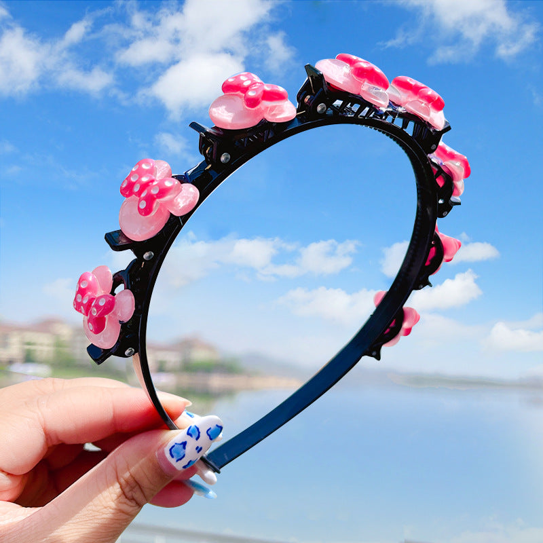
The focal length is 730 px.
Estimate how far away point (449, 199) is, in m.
0.285
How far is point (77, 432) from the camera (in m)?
0.300
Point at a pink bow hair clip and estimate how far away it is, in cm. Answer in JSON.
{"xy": [250, 103], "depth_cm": 22.5}
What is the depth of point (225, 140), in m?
0.227
